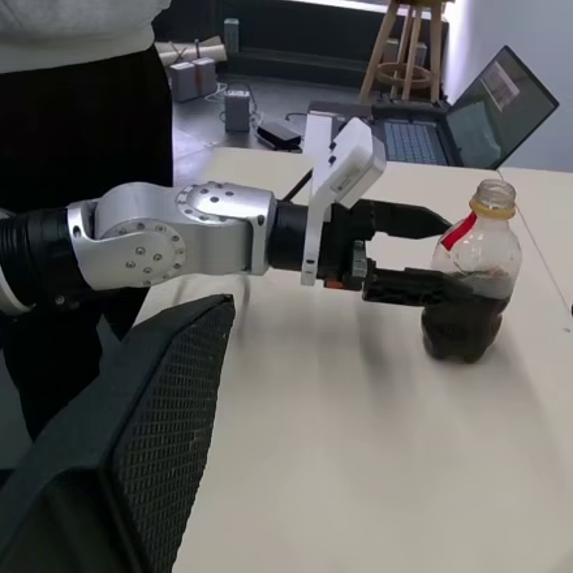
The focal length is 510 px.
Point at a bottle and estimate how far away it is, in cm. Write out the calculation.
Position in the image: (479, 250)
Edges: (446, 358), (501, 181)
Apparent size = sqrt((501 - 446)^2 + (358 - 181)^2) = 185 px
Real size: about 13.1 cm
Distance from the camera = focal length * real size / apparent size = 510 * 13.1 / 185 = 36.1 cm
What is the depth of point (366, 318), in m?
0.396
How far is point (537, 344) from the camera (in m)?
0.391
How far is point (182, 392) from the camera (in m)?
0.076
